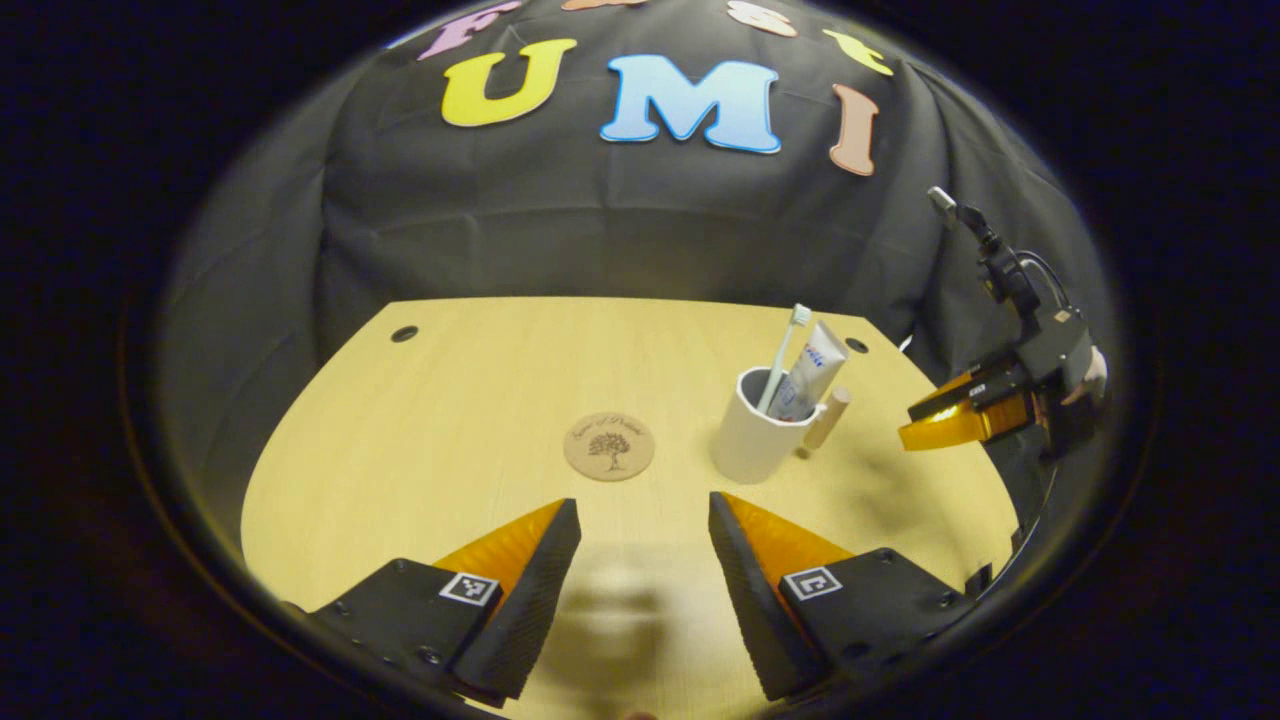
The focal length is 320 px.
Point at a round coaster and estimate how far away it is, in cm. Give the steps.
Location: (611, 438)
Endpoints: (564, 446), (654, 446)
Size in the image = 654 - 564 = 90 px
Actual size: about 9.6 cm
Distance = focal length * actual size / size in the image = 320 * 9.6 / 90 = 34.1 cm
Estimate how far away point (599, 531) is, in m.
0.252
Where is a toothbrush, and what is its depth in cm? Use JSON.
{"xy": [802, 313], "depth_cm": 24.4}
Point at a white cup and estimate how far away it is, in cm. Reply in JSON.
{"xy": [757, 438], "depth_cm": 24.8}
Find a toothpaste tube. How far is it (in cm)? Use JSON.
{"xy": [802, 391], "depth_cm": 22.1}
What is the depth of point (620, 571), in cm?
22.0
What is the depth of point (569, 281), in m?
0.696
